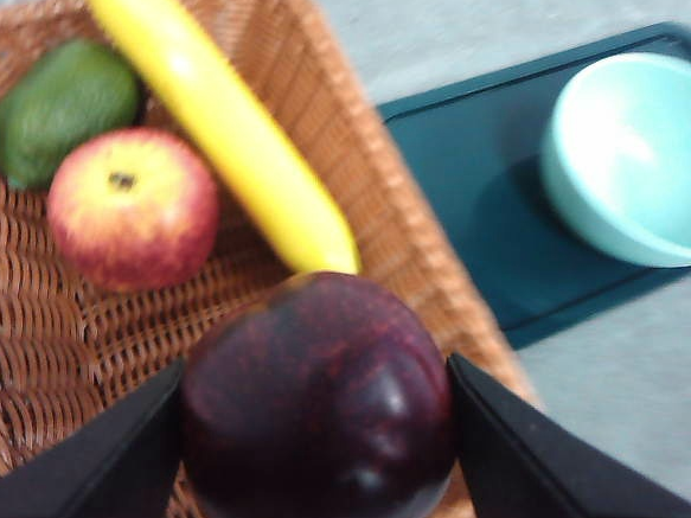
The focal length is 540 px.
How far away does the green avocado sit from the point where this was shot? Reply in plain English.
From the lens, the green avocado is about 24.5cm away.
How far away does the plum sit from the point where this was shot? Reply in plain English.
From the lens, the plum is about 9.2cm away.
How far away does the banana sit from the point where this was shot? Reply in plain English.
From the lens, the banana is about 25.8cm away.
How far away does the red-and-yellow apple sit from the point where this was shot? Reply in plain English.
From the lens, the red-and-yellow apple is about 21.4cm away.
Whether the banana is to the gripper's right.
No.
Does the hand's line of travel pass the red-and-yellow apple at a distance of 3.2cm or less?
No.
